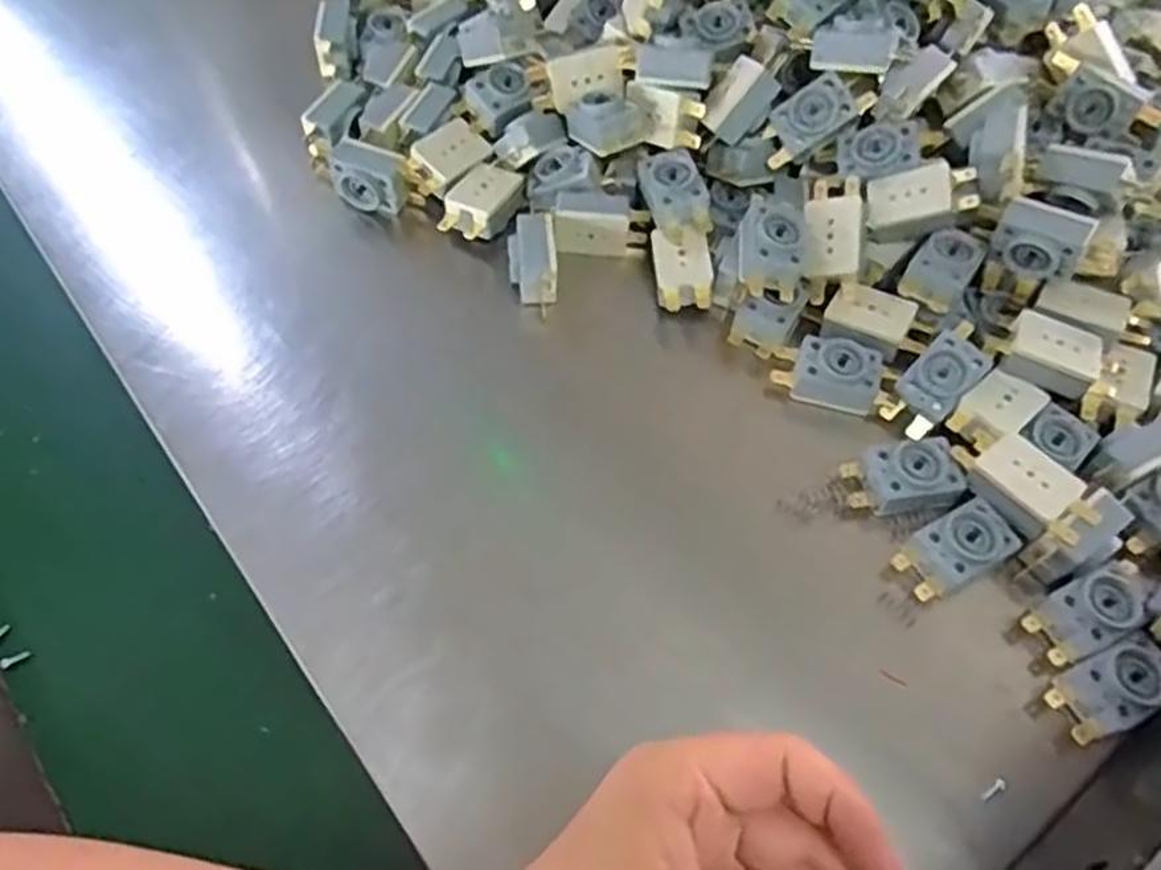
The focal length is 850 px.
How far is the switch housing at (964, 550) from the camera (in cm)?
35.6
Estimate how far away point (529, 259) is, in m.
0.41
